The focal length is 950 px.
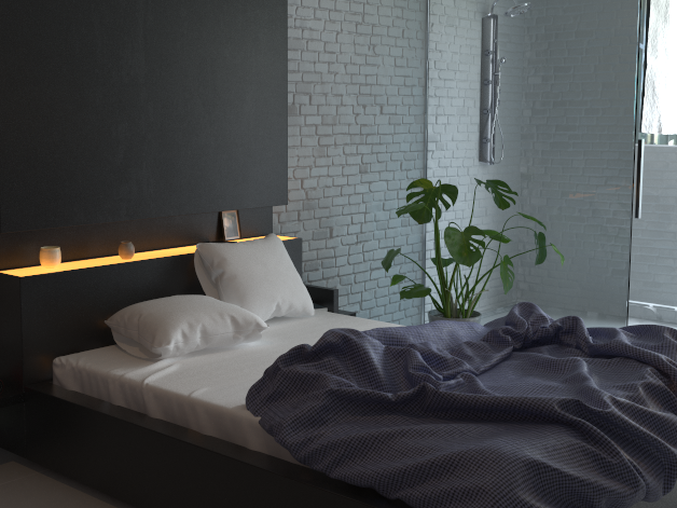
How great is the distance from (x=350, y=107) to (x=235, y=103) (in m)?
1.15

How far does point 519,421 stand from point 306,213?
110 inches

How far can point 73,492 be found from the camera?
11.7ft

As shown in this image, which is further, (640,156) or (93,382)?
(640,156)

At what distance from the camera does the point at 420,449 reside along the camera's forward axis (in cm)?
267

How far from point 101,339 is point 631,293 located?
3.05 metres

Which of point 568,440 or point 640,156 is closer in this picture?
point 568,440

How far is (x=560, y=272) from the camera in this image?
18.8ft

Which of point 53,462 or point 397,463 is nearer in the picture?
point 397,463

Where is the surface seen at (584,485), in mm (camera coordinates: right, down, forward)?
(648, 611, 2563)

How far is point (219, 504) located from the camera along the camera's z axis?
3054 millimetres

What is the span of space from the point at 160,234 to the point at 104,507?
1469mm

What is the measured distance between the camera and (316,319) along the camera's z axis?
179 inches

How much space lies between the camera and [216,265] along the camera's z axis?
4300mm

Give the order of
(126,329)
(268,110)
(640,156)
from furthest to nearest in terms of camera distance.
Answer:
(640,156), (268,110), (126,329)

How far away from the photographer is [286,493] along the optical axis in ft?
9.35

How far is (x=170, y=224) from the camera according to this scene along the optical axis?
454cm

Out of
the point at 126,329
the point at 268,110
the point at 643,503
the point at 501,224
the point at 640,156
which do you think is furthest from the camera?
the point at 501,224

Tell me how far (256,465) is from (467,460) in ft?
2.33

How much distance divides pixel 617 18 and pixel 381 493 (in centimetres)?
360

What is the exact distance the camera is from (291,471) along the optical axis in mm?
2884

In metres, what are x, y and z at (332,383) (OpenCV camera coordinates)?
(-0.02, 0.41, 3.00)

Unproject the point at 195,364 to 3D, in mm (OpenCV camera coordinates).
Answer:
(-559, 429, 3711)
